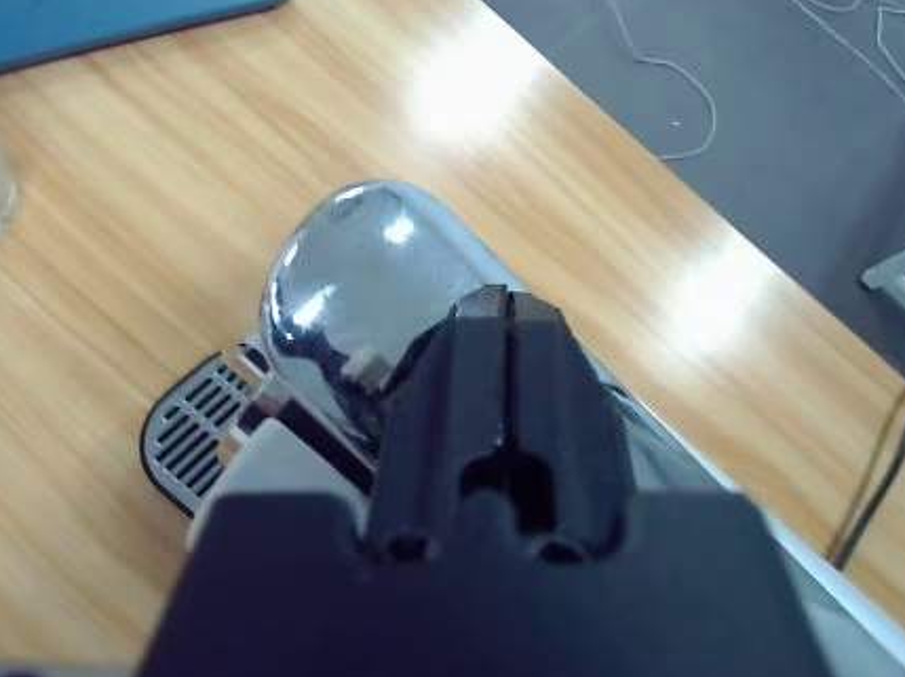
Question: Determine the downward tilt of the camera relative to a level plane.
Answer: 62°

